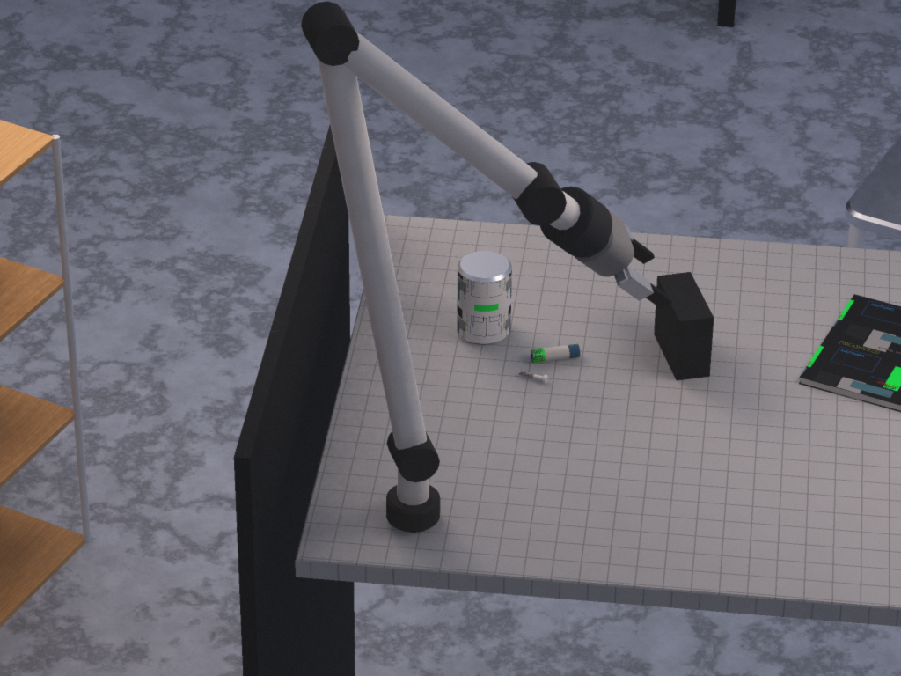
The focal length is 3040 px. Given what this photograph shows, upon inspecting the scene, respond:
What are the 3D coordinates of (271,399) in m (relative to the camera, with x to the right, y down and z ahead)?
(-0.224, 0.077, 3.813)

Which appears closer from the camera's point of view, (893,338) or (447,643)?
(893,338)

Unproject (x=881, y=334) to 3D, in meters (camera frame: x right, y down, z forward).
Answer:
(0.588, -0.005, 4.156)

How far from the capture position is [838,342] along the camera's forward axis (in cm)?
413.8

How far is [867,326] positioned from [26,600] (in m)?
1.644

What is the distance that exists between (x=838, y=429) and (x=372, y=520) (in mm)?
639

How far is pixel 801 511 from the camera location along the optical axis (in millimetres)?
3856

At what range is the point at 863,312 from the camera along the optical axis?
4.198 metres

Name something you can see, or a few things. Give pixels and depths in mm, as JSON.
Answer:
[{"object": "can", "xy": [484, 297], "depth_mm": 4098}]

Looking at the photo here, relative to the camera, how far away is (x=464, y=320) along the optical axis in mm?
4135

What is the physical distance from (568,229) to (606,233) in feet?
0.173

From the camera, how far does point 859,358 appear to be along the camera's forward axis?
13.478 ft

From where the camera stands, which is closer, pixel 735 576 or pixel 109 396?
pixel 735 576

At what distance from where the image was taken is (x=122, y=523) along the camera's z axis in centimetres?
526.8

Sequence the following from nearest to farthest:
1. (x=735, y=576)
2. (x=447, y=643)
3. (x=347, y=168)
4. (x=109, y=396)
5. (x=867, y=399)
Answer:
(x=347, y=168)
(x=735, y=576)
(x=867, y=399)
(x=447, y=643)
(x=109, y=396)

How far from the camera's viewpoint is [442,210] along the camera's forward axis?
19.968 ft

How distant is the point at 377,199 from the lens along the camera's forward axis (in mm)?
3534

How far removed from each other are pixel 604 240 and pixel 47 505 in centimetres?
199.6
